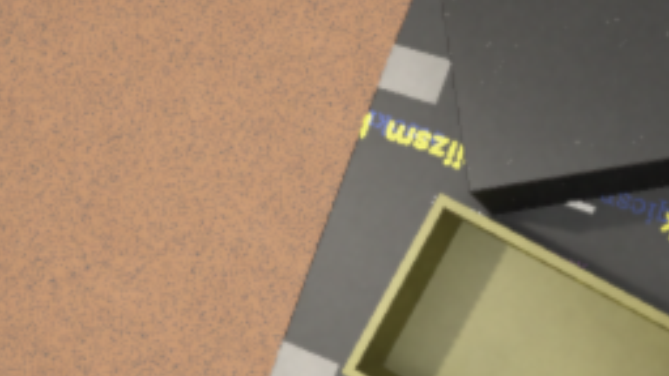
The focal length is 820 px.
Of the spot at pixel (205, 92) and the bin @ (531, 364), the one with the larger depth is the spot at pixel (205, 92).
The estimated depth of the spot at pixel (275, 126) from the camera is 4.7 feet.
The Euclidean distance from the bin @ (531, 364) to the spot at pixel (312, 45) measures 3.4 feet.
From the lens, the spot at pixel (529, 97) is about 1.3 feet away.
